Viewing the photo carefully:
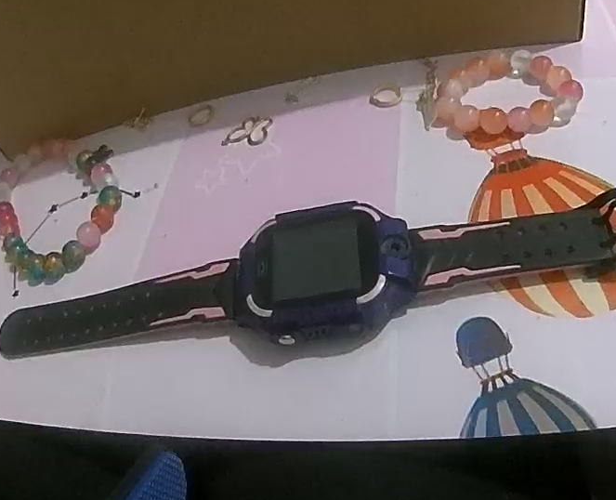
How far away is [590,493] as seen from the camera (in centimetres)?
12.1

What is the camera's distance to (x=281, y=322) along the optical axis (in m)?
0.159

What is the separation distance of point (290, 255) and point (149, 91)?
13.1 cm

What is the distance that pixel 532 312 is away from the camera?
15.4cm

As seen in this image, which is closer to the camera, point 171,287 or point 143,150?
point 171,287

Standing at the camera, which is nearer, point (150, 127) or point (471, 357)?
point (471, 357)

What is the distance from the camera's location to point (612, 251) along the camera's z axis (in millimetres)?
150

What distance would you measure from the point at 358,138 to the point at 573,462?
0.140 meters

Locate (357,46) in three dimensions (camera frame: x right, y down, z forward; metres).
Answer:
(0.018, -0.086, 0.230)

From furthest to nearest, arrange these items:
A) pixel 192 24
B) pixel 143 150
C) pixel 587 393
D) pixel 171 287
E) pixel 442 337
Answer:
1. pixel 143 150
2. pixel 192 24
3. pixel 171 287
4. pixel 442 337
5. pixel 587 393

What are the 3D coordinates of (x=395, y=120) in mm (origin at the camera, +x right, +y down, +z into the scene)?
(33, -51, 216)

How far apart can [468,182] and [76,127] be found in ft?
0.636

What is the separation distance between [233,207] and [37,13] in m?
0.127

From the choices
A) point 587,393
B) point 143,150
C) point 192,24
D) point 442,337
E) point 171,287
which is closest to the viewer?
point 587,393

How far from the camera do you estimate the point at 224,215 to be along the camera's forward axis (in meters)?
0.211

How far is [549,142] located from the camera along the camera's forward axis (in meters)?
0.190

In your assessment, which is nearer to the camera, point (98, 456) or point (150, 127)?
point (98, 456)

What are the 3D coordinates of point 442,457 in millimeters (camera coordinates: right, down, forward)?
(34, 54, 139)

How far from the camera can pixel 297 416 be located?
15.8 centimetres

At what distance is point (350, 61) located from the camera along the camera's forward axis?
0.782 feet

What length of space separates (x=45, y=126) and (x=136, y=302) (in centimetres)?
13.4

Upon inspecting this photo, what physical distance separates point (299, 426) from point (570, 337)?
8.1cm

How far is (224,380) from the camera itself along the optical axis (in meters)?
0.171
